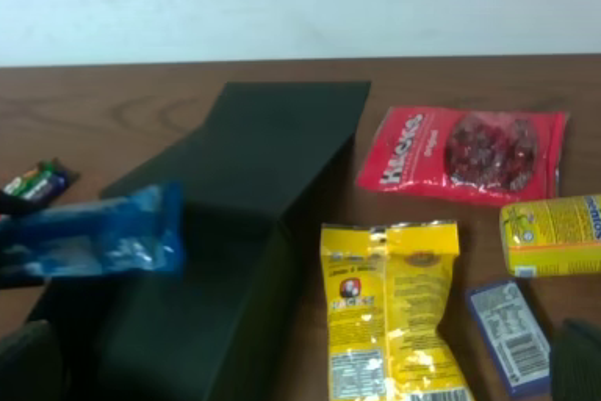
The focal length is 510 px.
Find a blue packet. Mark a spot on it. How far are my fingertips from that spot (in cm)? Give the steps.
Where the fingertips would meet: pixel (296, 361), depth ≈ 9.5 cm
Blue packet: pixel (111, 237), depth ≈ 31.6 cm
Forward = object depth - fingertip depth = 31.6 - 9.5 = 22.1 cm
Right of the fingertips ≈ -11.5 cm
Down from the fingertips ≈ 0.4 cm
Straight-line distance = √(forward² + right² + down²) = √(22.1² + (-11.5)² + 0.4²) = 24.9 cm
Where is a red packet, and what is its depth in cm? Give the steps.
Pixel: (470, 155)
Edges: (369, 151), (557, 160)
Span in the image = √((557 - 369)² + (160 - 151)²) = 188 px
Physical span ≈ 16.3 cm
Distance from the camera = focal length · physical span / span in the image = 510 · 16.3 / 188 = 44.2 cm
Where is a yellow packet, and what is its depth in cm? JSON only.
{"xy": [401, 397], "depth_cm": 34.3}
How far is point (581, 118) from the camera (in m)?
0.47
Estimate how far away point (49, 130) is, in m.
0.74
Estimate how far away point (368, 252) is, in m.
0.42
